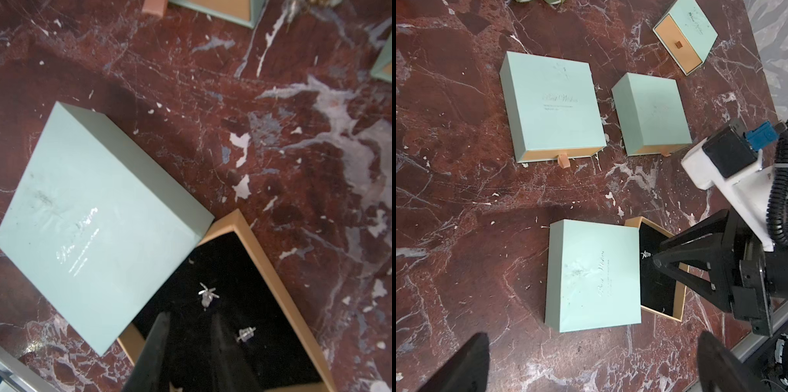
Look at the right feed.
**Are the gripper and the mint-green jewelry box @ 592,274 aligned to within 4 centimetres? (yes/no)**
no

